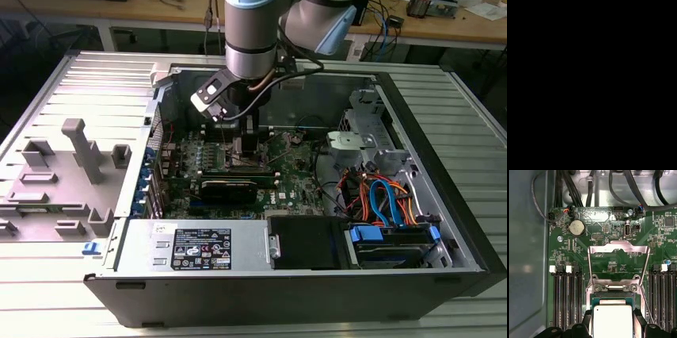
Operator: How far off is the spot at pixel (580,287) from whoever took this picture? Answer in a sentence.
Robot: The depth is 18.2cm.
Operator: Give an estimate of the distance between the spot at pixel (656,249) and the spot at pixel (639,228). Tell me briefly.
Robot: Around 3.6cm, point to point.
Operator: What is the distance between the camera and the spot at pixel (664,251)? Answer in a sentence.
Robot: The depth is 17.6cm.
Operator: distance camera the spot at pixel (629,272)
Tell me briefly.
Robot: Around 17.9cm.
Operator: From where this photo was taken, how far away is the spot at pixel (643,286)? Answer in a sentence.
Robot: Its depth is about 17.5cm.
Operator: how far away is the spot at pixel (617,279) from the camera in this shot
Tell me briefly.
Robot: About 18.0cm.
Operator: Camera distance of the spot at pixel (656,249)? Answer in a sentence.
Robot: I'd estimate 17.8cm.
